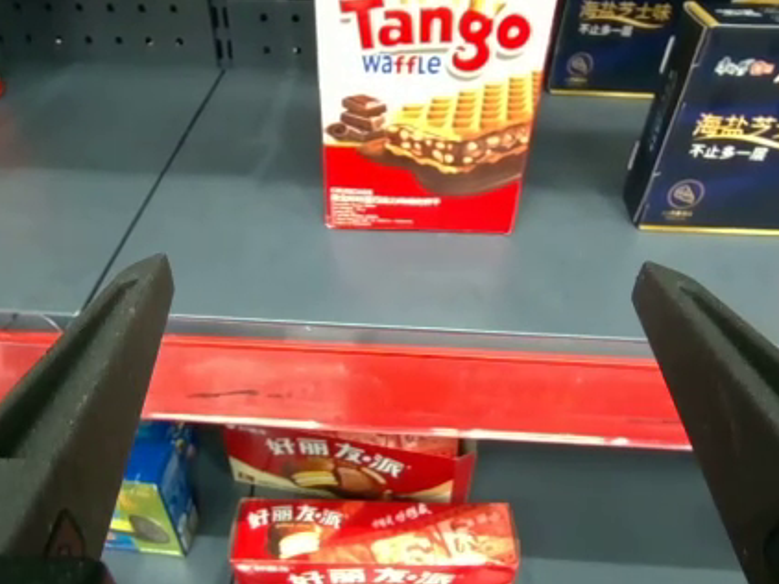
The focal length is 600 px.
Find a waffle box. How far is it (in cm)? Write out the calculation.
Location: (360, 557)
Endpoints: (231, 554), (517, 562)
Apparent span = √((517 - 231)² + (562 - 554)²) = 286 px
Actual span ≈ 24.3 cm
Distance = focal length × actual span / apparent span = 600 × 24.3 / 286 = 51.0 cm
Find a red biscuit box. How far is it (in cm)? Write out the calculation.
Location: (320, 462)
Endpoints: (229, 458), (471, 473)
Apparent span = √((471 - 229)² + (473 - 458)²) = 242 px
Actual span ≈ 25.6 cm
Distance = focal length × actual span / apparent span = 600 × 25.6 / 242 = 63.5 cm
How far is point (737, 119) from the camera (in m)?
0.29
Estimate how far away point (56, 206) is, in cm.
34.1
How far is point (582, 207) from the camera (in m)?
0.35
